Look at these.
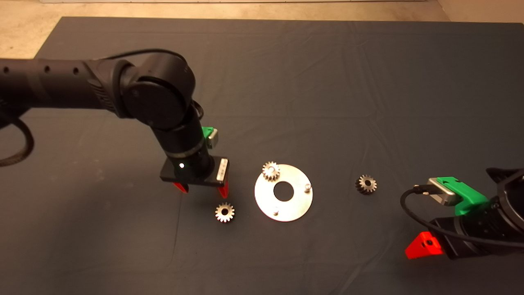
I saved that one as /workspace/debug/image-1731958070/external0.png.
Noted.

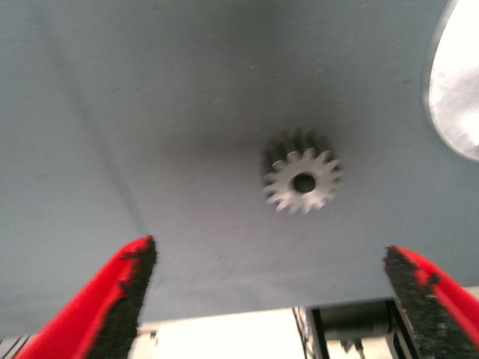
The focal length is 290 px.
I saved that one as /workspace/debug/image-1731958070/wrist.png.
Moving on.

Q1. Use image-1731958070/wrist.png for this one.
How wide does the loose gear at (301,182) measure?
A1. Width-wise, the loose gear at (301,182) comes in at 0.037 m.

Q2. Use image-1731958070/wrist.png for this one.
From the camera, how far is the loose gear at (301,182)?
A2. The camera is separated from the loose gear at (301,182) by 0.154 m.

